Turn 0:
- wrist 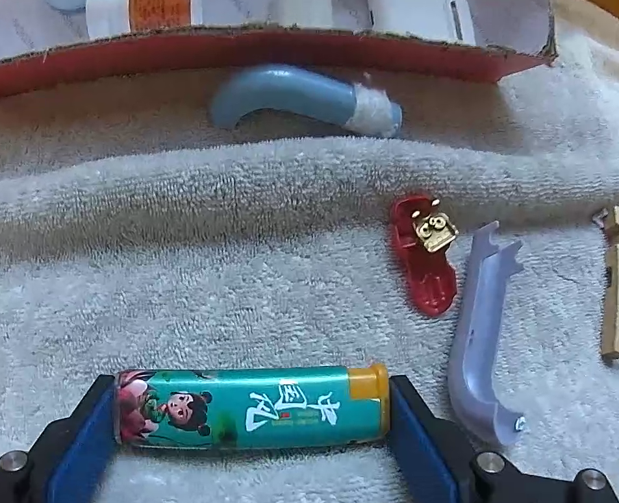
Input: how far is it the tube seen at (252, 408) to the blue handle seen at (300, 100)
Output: 10.3 cm
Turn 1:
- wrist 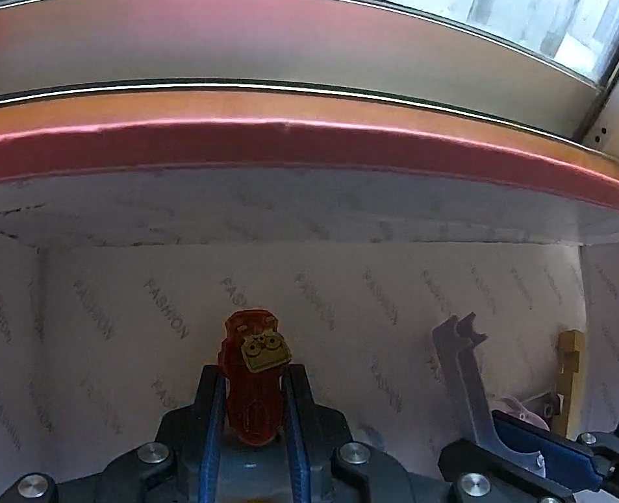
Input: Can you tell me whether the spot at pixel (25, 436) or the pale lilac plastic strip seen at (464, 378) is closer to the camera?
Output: the spot at pixel (25, 436)
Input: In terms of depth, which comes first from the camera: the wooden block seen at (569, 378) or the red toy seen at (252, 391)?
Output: the red toy
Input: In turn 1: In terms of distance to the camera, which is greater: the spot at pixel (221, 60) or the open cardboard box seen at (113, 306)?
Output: the spot at pixel (221, 60)
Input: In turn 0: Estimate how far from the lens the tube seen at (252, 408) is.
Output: 10.2 cm
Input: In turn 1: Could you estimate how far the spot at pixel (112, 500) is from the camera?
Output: 5.8 cm
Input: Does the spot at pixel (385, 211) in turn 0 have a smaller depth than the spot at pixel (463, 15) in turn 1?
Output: yes
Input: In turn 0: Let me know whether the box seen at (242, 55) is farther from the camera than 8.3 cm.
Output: yes
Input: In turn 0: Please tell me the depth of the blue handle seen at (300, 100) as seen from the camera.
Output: 13.6 cm
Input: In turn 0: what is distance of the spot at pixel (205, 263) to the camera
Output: 12.9 cm
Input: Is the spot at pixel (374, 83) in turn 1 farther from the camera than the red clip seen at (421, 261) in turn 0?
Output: yes
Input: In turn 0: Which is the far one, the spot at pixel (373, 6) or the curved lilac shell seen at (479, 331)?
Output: the spot at pixel (373, 6)
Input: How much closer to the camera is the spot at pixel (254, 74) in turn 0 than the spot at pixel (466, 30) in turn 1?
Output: 10.6 cm
